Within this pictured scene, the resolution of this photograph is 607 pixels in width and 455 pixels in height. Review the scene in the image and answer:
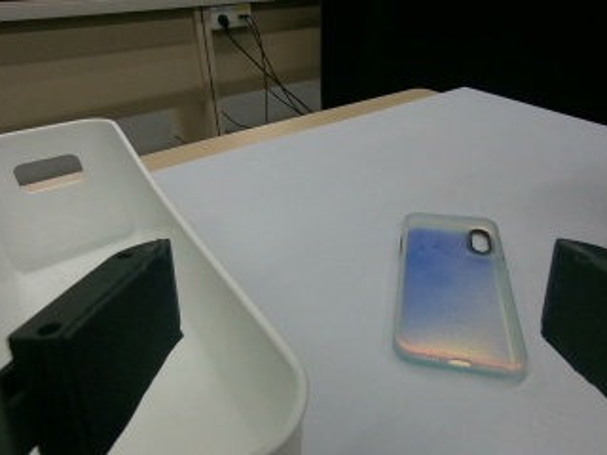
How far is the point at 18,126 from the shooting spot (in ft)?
4.684

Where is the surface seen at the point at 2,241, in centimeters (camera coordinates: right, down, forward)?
(-20.5, 1.0, 29.2)

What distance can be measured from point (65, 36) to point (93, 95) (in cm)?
19.8

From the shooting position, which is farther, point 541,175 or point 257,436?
point 541,175

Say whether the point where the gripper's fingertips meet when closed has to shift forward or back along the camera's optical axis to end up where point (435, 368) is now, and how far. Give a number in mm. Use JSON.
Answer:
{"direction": "forward", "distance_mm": 112}

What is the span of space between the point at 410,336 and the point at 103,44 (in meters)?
1.568

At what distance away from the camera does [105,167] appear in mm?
307

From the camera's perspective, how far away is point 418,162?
443 millimetres

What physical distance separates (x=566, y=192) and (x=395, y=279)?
8.76 inches

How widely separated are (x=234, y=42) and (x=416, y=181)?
1.461 m

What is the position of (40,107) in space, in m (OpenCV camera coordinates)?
(-0.884, -0.407, 1.436)

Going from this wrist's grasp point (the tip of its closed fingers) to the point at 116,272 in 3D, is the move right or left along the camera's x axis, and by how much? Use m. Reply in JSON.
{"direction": "left", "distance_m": 0.052}

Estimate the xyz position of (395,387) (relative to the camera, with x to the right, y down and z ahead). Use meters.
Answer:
(0.049, 0.085, 0.215)

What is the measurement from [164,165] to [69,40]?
1195 mm

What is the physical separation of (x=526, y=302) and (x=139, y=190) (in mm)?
257

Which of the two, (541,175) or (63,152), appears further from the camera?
(541,175)

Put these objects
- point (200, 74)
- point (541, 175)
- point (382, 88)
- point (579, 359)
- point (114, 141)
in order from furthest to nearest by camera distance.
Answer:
1. point (200, 74)
2. point (382, 88)
3. point (541, 175)
4. point (114, 141)
5. point (579, 359)

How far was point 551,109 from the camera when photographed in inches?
40.21

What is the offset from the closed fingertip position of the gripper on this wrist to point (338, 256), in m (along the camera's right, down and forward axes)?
(0.011, 0.015, 0.198)

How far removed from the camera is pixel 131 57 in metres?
1.505

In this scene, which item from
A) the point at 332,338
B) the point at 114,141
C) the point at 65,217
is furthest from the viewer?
the point at 65,217

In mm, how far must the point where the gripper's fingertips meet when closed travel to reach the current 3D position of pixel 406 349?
145

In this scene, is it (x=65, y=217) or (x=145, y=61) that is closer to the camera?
(x=65, y=217)

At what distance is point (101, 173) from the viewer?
30.9 cm

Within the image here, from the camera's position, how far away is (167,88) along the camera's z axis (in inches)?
63.81

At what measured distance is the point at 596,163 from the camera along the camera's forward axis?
16.71 inches

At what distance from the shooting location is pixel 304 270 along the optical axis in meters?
0.297
